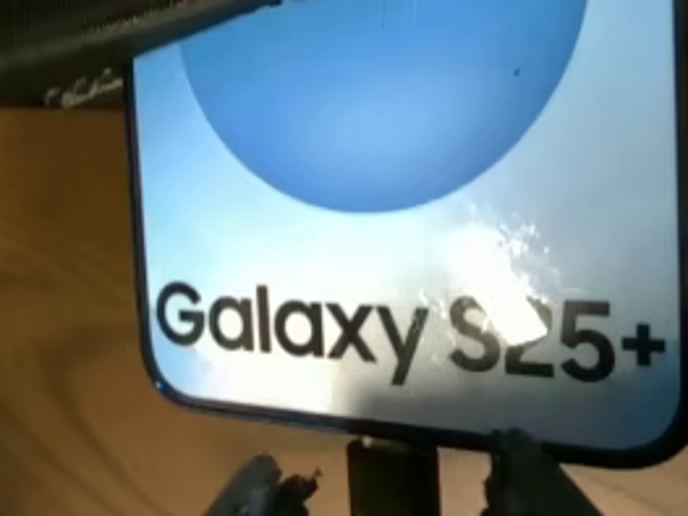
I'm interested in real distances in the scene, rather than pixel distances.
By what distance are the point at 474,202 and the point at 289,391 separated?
1.34 inches

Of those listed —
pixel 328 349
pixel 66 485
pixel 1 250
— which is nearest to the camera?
pixel 328 349

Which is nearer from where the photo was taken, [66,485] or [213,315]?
[213,315]

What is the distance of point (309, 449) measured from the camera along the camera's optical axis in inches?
12.66

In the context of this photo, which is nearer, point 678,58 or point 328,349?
point 678,58

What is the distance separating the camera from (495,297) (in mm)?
91

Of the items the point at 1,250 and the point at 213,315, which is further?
the point at 1,250

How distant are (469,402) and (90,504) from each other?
1.037 feet

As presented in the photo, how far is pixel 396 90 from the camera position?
0.093 meters

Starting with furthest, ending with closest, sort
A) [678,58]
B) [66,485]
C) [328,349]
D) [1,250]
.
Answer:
[1,250] → [66,485] → [328,349] → [678,58]

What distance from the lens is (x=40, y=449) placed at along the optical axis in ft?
1.280

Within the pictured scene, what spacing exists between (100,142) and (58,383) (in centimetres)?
11.1

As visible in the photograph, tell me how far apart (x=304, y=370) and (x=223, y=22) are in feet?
0.139

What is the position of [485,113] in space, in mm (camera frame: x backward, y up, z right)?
(-89, 15, 15)

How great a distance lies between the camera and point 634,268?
0.276 feet

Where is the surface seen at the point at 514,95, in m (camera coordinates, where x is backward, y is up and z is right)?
(-0.087, 0.017, 0.018)

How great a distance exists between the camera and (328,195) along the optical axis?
9.9cm

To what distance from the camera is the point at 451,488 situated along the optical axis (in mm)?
292

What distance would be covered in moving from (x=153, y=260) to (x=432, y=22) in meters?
0.050

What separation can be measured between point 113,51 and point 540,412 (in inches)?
2.48

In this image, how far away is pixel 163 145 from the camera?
110 millimetres

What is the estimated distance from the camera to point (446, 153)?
9.2cm

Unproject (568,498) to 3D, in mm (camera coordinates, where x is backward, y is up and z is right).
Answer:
(-81, -23, 21)
